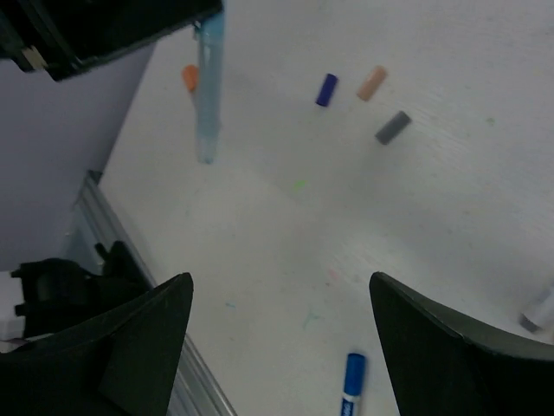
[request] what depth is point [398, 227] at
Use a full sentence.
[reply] As far as I can tell, point [398, 227] is 28.4 centimetres from the camera.
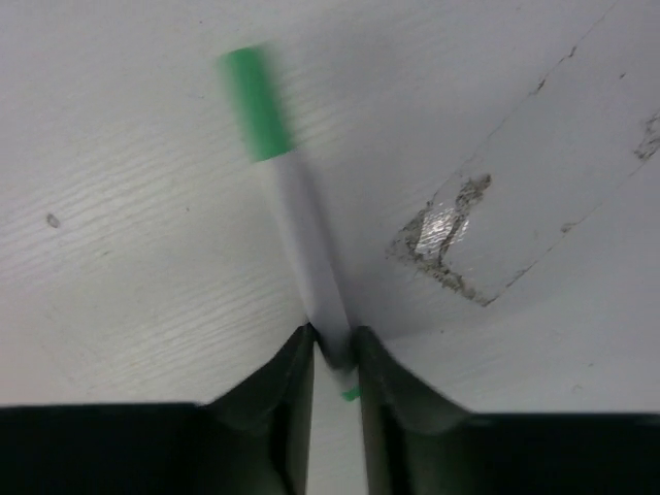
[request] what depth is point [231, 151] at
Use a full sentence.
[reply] As far as I can tell, point [231, 151] is 12.7 centimetres from the camera.
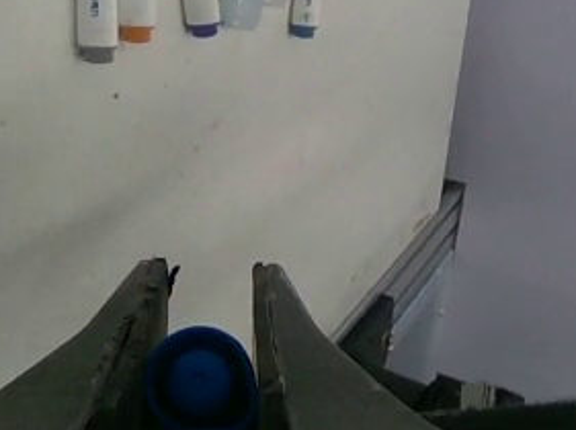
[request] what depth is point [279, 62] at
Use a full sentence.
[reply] As far as I can tell, point [279, 62] is 39.4 centimetres from the camera.
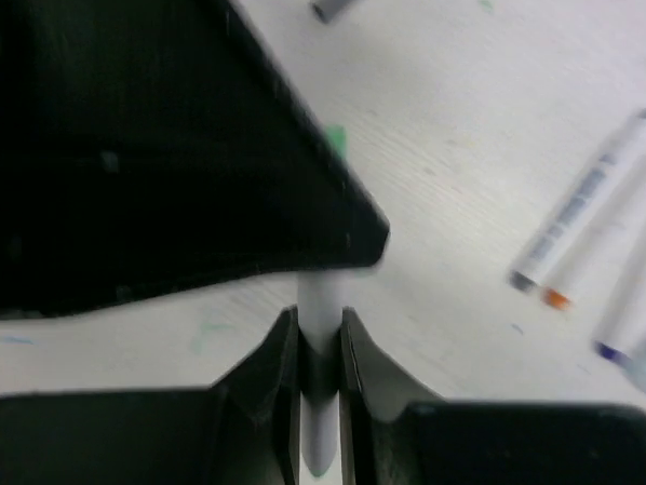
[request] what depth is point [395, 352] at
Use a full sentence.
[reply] As far as I can tell, point [395, 352] is 23.7 centimetres from the camera.
